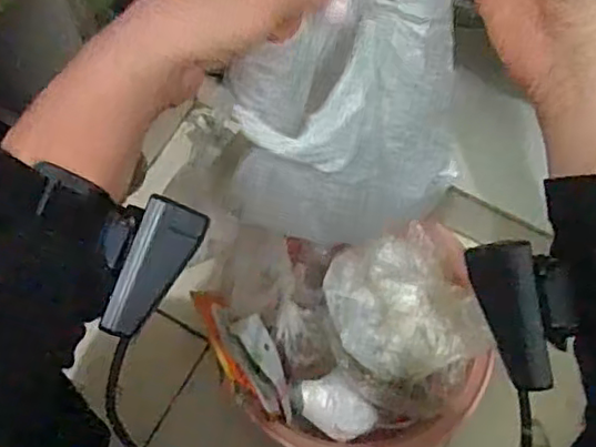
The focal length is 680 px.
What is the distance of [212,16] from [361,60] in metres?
0.110

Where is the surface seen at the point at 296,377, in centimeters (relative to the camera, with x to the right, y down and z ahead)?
(-0.1, 16.2, 69.9)

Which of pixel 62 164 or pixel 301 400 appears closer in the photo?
pixel 62 164

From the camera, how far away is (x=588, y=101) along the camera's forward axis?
290mm

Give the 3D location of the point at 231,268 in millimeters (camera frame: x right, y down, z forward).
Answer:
(-67, 47, 685)

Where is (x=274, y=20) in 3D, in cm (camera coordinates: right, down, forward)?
(-1.2, -10.1, 34.5)

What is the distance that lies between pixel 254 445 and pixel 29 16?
513 mm

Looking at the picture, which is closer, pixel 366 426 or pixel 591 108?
pixel 591 108

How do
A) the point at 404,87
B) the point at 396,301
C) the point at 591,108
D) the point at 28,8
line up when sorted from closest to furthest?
1. the point at 591,108
2. the point at 404,87
3. the point at 28,8
4. the point at 396,301

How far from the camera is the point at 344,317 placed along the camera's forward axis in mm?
734

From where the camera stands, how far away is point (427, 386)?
69.5cm

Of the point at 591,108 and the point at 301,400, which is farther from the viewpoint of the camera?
the point at 301,400

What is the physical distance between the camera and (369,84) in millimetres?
409

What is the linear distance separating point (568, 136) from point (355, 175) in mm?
185

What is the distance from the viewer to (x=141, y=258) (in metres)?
0.319

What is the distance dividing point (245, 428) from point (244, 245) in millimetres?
246

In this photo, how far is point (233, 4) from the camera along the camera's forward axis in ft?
1.075

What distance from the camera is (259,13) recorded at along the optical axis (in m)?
0.336

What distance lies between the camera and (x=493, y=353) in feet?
2.271

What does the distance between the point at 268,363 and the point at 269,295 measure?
2.80 inches

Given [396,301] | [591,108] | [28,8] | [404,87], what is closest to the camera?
[591,108]

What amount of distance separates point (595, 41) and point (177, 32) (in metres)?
0.182

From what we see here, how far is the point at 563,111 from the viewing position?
0.994 ft
